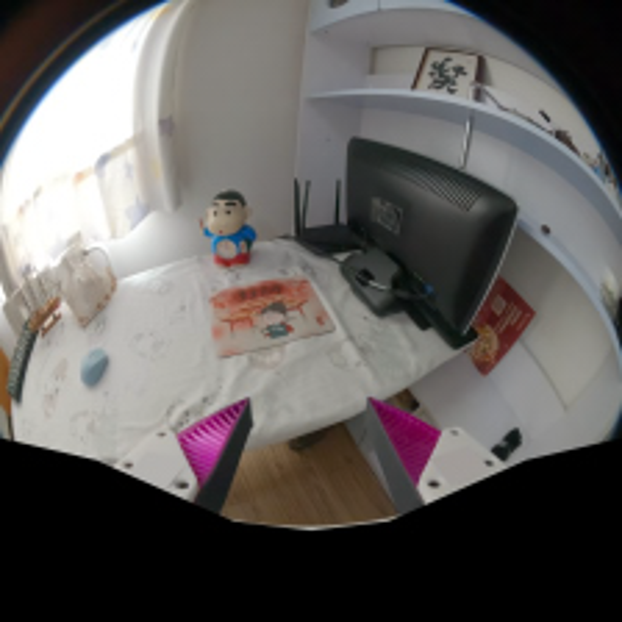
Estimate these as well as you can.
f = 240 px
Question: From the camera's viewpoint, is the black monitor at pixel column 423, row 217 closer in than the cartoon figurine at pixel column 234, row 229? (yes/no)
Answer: yes

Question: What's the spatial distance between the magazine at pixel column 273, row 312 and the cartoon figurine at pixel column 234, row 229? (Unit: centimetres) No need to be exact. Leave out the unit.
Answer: 24

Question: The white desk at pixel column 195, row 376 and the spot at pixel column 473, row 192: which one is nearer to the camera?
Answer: spot at pixel column 473, row 192

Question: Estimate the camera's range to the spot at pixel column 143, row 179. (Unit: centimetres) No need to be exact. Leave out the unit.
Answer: 60

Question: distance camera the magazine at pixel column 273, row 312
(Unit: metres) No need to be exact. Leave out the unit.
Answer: 0.56

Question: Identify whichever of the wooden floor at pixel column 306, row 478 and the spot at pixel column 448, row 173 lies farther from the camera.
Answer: wooden floor at pixel column 306, row 478

